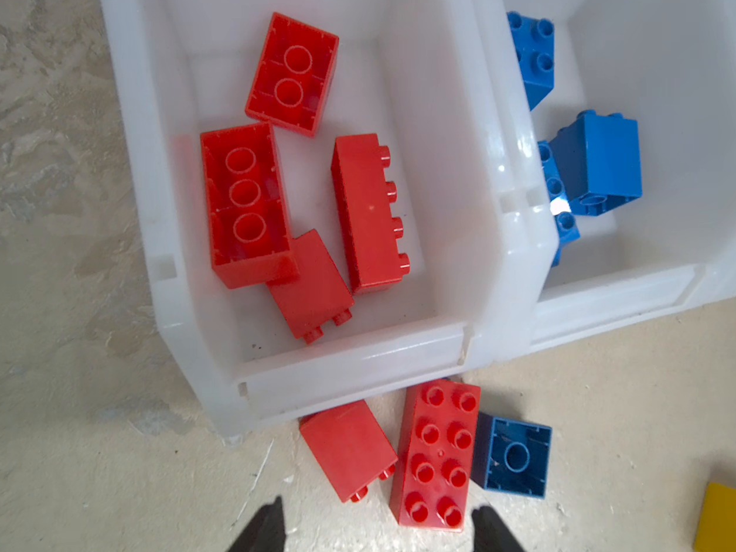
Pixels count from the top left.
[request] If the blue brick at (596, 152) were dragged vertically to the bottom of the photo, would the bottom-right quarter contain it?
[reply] yes
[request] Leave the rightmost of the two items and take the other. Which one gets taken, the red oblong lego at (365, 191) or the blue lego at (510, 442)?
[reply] the red oblong lego
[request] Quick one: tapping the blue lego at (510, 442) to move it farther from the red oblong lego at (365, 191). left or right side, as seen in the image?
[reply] left
